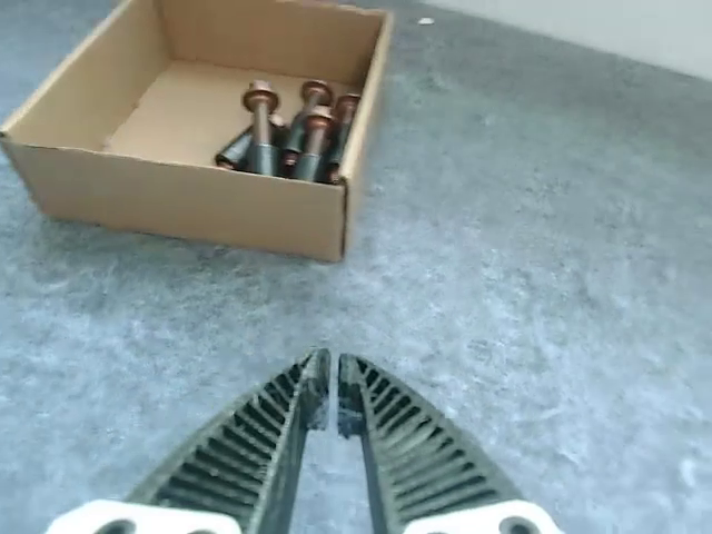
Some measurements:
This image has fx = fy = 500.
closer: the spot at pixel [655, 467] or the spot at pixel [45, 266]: the spot at pixel [655, 467]
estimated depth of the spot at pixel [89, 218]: 9.6 inches
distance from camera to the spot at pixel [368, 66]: 12.6 inches
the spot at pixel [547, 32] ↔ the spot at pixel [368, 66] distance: 6.6 inches
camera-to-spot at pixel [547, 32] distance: 15.5 inches
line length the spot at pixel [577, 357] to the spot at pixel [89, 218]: 9.3 inches
